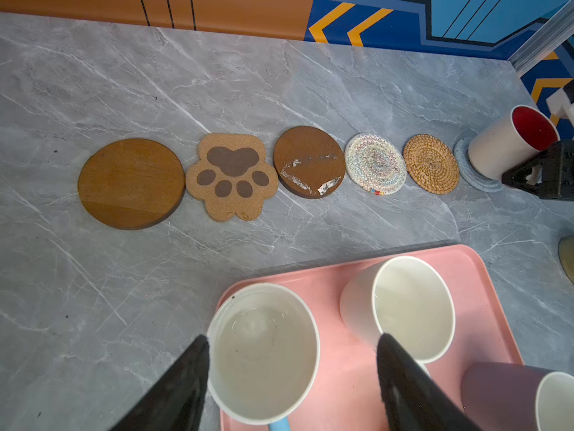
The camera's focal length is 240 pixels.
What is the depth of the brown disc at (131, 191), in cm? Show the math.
Actual size ≈ 10.9 cm
Edge pixels: (131, 139), (131, 229)
Size in the image = 229 - 139 = 90 px
Depth = focal length × actual size / size in the image = 240 × 10.9 / 90 = 29.1 cm
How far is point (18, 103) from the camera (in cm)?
29.6
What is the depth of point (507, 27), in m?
0.55
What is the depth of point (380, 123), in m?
0.42
